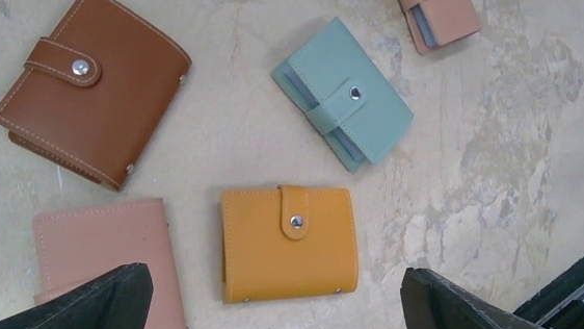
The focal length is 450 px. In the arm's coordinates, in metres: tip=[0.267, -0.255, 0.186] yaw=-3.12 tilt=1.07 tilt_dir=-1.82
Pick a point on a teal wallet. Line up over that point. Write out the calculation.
Teal wallet: pixel (329, 79)
Where the gripper would land: (180, 276)
Offset right in the image ≈ 0.101 m
Offset up in the image ≈ 0.148 m
Image right, in the arm's axes = (cos(yaw), sin(yaw)) = (cos(-3.12), sin(-3.12)) = (-1.000, -0.022)
Image up, in the arm's axes = (-sin(yaw), cos(yaw)) = (0.022, -1.000)
Move = offset right × image right + offset up × image up = 0.101 × (-1.000, -0.022) + 0.148 × (0.022, -1.000) = (-0.098, -0.150) m
New position = tip + move = (0.267, -0.255) + (-0.098, -0.150) = (0.169, -0.405) m
Distance to move = √((-0.098)² + (-0.150)²) = 0.179 m
Lined up before the move (within 0.02 m)? 0.179 ≥ 0.02, so no
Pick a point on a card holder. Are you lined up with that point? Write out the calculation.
Card holder: pixel (290, 233)
Where the gripper would land: (180, 276)
Offset right in the image ≈ 0.075 m
Offset up in the image ≈ 0.030 m
Image right, in the arm's axes = (cos(yaw), sin(yaw)) = (cos(-3.12), sin(-3.12)) = (-1.000, -0.022)
Image up, in the arm's axes = (-sin(yaw), cos(yaw)) = (0.022, -1.000)
Move = offset right × image right + offset up × image up = 0.075 × (-1.000, -0.022) + 0.030 × (0.022, -1.000) = (-0.074, -0.032) m
New position = tip + move = (0.267, -0.255) + (-0.074, -0.032) = (0.193, -0.287) m
Distance to move = √((-0.074)² + (-0.032)²) = 0.081 m
Lined up (within 0.02 m)? 0.081 ≥ 0.02, so no
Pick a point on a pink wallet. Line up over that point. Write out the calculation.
Pink wallet: pixel (98, 238)
Where the gripper would land: (180, 276)
Offset right in the image ≈ -0.051 m
Offset up in the image ≈ 0.022 m
Image right, in the arm's axes = (cos(yaw), sin(yaw)) = (cos(-3.12), sin(-3.12)) = (-1.000, -0.022)
Image up, in the arm's axes = (-sin(yaw), cos(yaw)) = (0.022, -1.000)
Move = offset right × image right + offset up × image up = -0.051 × (-1.000, -0.022) + 0.022 × (0.022, -1.000) = (0.051, -0.021) m
New position = tip + move = (0.267, -0.255) + (0.051, -0.021) = (0.318, -0.276) m
Distance to move = √(0.051² + (-0.021)²) = 0.055 m
Lined up before the move (within 0.02 m)? 0.055 ≥ 0.02, so no
